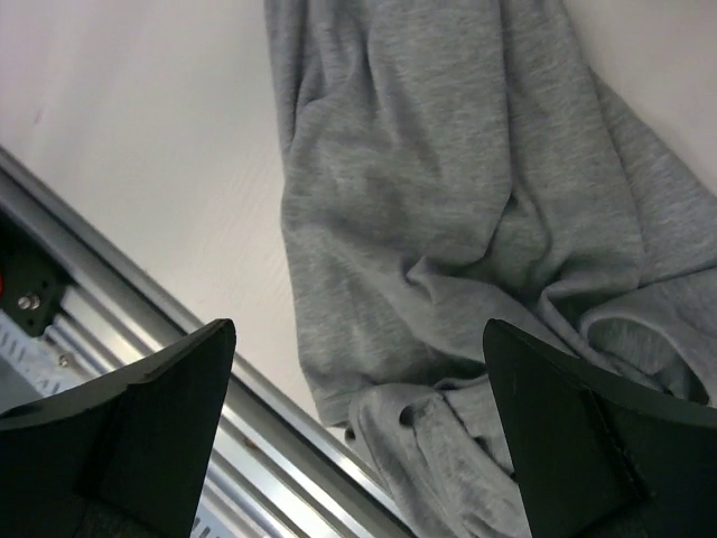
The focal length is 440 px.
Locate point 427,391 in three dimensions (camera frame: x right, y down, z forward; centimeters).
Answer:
(3.1, 5.7, 21.3)

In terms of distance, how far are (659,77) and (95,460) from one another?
247mm

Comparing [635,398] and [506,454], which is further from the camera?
[506,454]

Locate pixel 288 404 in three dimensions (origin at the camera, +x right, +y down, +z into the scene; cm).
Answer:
(-5.0, 8.8, 29.5)

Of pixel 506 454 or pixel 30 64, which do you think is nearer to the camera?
pixel 506 454

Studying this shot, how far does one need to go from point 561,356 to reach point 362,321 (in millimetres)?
161

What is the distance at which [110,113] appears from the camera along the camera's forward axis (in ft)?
0.98

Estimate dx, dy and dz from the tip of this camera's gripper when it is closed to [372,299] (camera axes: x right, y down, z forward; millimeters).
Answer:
(7, -4, 109)

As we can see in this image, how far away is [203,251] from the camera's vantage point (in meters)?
0.29

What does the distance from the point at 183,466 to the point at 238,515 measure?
10.26 inches

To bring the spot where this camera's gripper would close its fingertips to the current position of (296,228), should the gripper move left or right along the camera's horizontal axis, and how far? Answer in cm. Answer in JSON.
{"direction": "left", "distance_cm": 3.6}

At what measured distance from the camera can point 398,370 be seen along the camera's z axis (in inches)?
10.07

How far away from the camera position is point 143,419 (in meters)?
0.09

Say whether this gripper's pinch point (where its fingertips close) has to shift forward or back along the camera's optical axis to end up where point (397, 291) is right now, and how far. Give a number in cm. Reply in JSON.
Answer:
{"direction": "forward", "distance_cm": 6.7}

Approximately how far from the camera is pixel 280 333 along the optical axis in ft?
0.94

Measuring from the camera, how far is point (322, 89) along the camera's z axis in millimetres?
241

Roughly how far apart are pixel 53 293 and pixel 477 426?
32.8cm

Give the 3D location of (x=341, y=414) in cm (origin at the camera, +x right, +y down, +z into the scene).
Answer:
(-1.3, 8.0, 25.2)

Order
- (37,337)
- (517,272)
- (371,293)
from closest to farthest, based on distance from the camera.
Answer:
(517,272) → (371,293) → (37,337)

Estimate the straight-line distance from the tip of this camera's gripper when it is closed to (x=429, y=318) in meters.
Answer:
0.07

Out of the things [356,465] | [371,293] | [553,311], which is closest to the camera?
[553,311]

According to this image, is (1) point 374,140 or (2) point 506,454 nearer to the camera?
(2) point 506,454

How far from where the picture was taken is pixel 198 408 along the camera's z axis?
0.391 ft

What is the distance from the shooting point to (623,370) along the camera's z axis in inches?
7.94

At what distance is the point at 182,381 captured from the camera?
0.355ft

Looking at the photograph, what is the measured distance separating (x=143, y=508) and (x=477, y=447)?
15.5 cm

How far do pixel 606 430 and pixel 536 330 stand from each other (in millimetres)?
123
